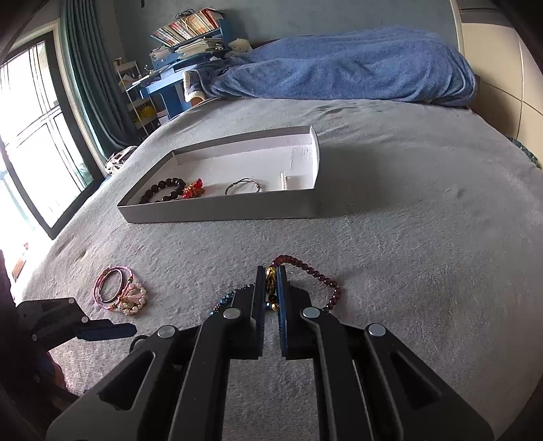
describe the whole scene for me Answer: A grey-covered bed fills most of the view, with an open grey tray holding a few pieces of jewelry and more beaded strands and bangles lying on the cover. Black gripper fingers reach in from the bottom, over one of the beaded strands. Behind the bed there's a rumpled blue cloth, a blue stand with books or magazines on top, and a window with a dark curtain on the left.
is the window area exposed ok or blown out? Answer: It's very bright and mostly washed out, while the rest of the room is reasonably exposed.
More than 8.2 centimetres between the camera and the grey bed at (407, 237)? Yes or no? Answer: Yes.
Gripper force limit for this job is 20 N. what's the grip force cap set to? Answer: It's capped at 20 N.
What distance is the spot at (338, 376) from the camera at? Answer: 4.7 centimetres.
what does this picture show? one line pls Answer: A robot gripper over a grey bed with beaded jewelry on it and an open tray holding a few more pieces.
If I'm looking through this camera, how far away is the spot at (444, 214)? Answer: 17.8 centimetres.
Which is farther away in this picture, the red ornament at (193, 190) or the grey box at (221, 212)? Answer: The red ornament.
